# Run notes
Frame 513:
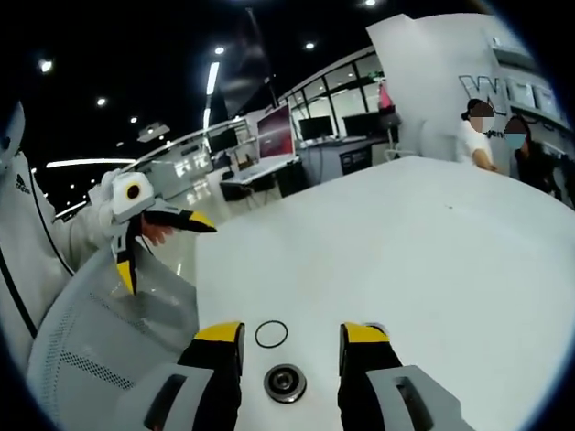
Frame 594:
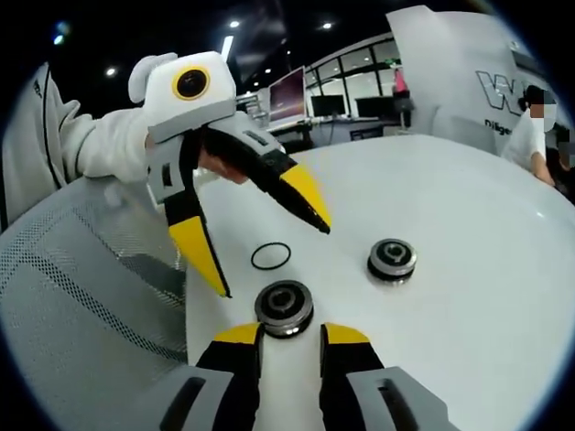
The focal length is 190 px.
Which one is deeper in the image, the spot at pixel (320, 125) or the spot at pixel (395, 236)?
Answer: spot at pixel (320, 125)
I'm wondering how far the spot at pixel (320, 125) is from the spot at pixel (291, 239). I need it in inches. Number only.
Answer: 92.2
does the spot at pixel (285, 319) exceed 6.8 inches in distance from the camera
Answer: No.
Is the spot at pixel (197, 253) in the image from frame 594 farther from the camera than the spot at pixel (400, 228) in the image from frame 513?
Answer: No.
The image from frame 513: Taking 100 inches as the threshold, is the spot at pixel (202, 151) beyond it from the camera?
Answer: Yes.
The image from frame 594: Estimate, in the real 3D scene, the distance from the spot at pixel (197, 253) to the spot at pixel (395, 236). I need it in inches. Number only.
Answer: 7.4
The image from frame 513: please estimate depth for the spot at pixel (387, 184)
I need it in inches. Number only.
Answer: 23.2
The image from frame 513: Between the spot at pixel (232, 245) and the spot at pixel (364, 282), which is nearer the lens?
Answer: spot at pixel (364, 282)
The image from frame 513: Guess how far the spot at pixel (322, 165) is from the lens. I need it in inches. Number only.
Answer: 87.2
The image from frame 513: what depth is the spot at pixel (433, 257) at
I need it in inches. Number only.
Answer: 9.7
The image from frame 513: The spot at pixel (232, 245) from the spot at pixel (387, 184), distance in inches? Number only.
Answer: 20.6
